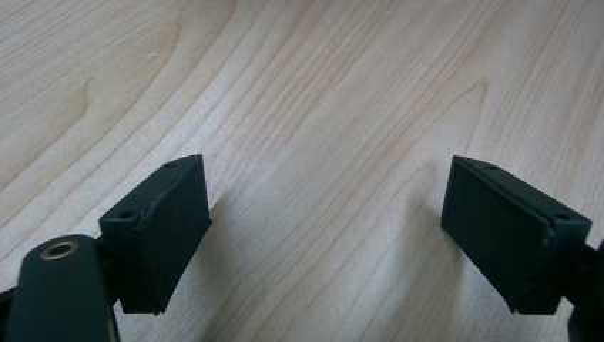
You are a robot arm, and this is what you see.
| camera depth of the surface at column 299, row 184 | 4 inches. |
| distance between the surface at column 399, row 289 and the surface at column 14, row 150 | 6 inches. |
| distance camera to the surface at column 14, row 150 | 4 inches. |
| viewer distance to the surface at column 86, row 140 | 5 inches. |
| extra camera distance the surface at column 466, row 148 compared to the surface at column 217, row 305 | 1 inch. |
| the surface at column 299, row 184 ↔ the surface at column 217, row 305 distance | 2 inches. |
